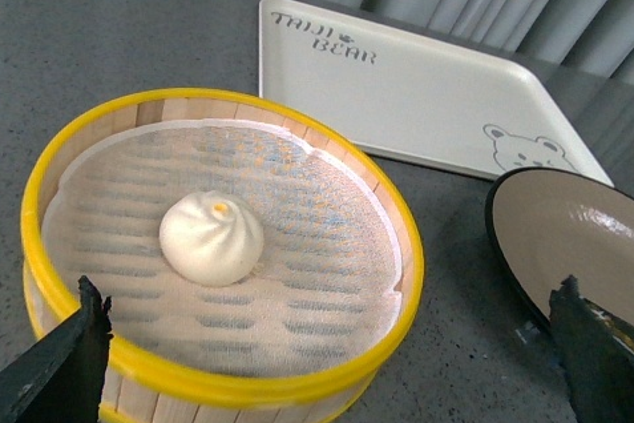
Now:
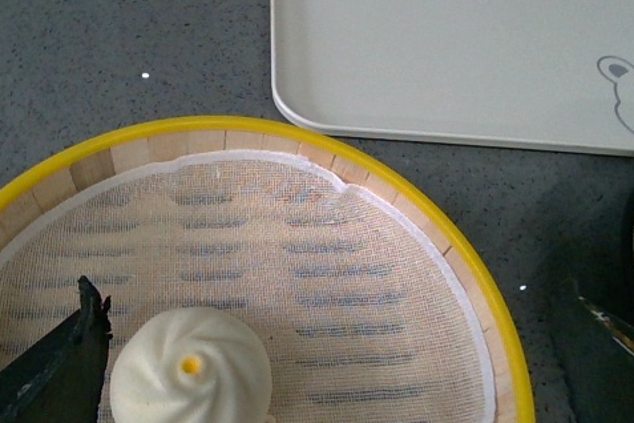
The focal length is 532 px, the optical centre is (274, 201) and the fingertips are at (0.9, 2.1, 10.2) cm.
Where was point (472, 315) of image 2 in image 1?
[390, 225]
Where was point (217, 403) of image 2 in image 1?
[234, 231]
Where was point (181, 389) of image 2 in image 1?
[214, 218]
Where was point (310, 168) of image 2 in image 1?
[289, 137]
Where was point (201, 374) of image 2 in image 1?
[226, 212]
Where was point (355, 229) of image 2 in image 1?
[316, 180]
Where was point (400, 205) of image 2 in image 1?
[347, 161]
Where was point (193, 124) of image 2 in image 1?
[219, 94]
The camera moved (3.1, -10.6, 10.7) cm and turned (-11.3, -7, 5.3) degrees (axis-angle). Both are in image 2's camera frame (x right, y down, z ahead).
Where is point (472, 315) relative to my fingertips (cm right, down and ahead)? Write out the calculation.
Match in image 1: (390, 225)
Lens distortion: small
With the camera's turn undone = (390, 225) rotated by (11.3, 7, -5.3) degrees = (459, 104)
Parallax in y = 104 - 315 = -211 px
Pixels from centre = 104 - 201 = -97 px
Depth = (focal length * move down - pixels from centre * move ahead) / parallax = (532 * (-10.6) - (-97) * 10.7) / (-211) = (-5639.2 - (-1037.9)) / (-211) = -4601.3 / (-211) = 21.8 cm
Right of the camera = (x - centre x) * depth / focal length = (472 - 274) * 21.8 / 532 = 8.1 cm
Down from the camera = (y - centre y) * depth / focal length = (315 - 201) * 21.8 / 532 = 4.7 cm
From the fingertips = (right, down, depth) - fingertips = (8.1, 4.7, 21.8) - (0.9, 2.1, 10.2) = (7.2, 2.6, 11.6) cm
Between the fingers? no
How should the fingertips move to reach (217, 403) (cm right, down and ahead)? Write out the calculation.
Match in image 1: (234, 231)
Lens distortion: small
With the camera's turn undone = (234, 231) rotated by (11.3, 7, -5.3) degrees = (297, 126)
Parallax in y = 126 - 403 = -277 px
Pixels from centre = 126 - 201 = -75 px
Depth = (focal length * move down - pixels from centre * move ahead) / parallax = (532 * (-10.6) - (-75) * 10.7) / (-277) = (-5639.2 - (-802.5)) / (-277) = -4836.7 / (-277) = 17.5 cm
Right of the camera = (x - centre x) * depth / focal length = (217 - 274) * 17.5 / 532 = -1.9 cm
Down from the camera = (y - centre y) * depth / focal length = (403 - 201) * 17.5 / 532 = 6.6 cm
From the fingertips = (right, down, depth) - fingertips = (-1.9, 6.6, 17.5) - (0.9, 2.1, 10.2) = (-2.8, 4.5, 7.3) cm
Between the fingers? no
